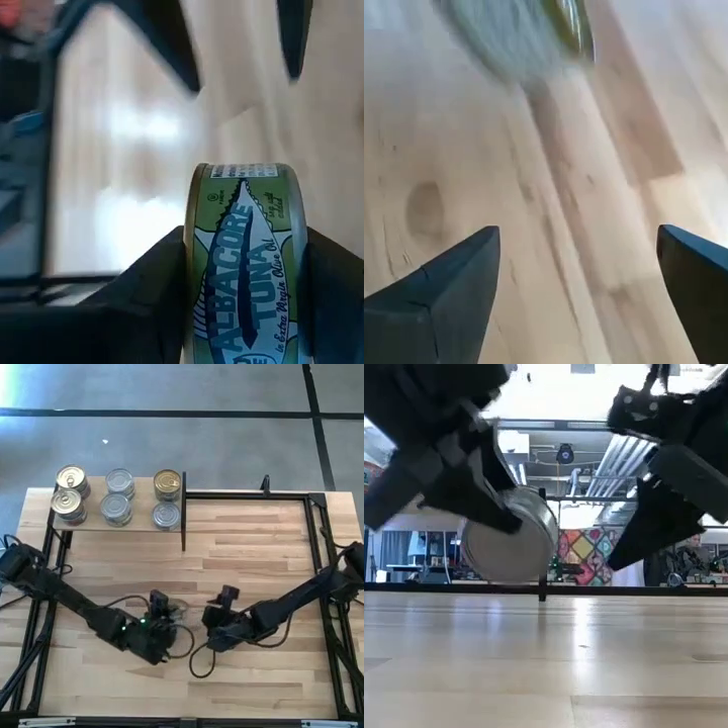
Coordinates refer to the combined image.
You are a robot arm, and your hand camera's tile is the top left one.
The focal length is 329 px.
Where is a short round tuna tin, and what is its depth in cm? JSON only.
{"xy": [250, 252], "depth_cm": 8.1}
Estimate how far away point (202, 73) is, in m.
0.289
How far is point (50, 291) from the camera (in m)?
0.274
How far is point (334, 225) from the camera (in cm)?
17.9
